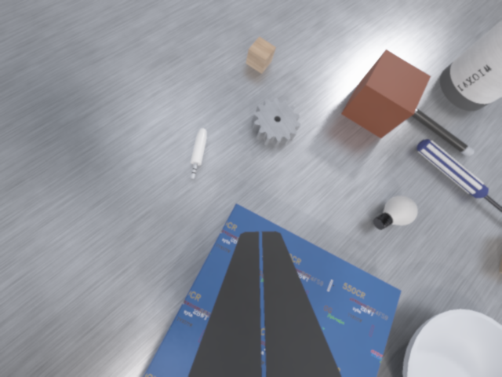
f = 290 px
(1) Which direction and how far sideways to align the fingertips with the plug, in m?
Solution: left by 0.051 meters
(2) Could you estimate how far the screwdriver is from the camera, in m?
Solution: 0.281 meters
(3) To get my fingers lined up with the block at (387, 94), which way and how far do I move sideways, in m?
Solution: right by 0.113 meters
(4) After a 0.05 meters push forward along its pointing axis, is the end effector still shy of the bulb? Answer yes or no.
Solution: yes
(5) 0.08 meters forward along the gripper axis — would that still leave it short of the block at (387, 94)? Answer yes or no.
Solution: yes
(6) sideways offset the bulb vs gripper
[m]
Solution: right by 0.122 meters
